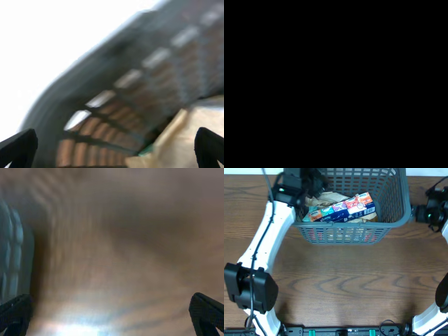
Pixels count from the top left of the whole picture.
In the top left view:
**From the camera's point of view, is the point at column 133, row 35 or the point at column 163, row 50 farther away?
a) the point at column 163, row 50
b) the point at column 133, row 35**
a) the point at column 163, row 50

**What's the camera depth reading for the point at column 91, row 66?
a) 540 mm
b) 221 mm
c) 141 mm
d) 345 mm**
c) 141 mm

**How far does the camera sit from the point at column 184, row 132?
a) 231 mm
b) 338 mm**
a) 231 mm

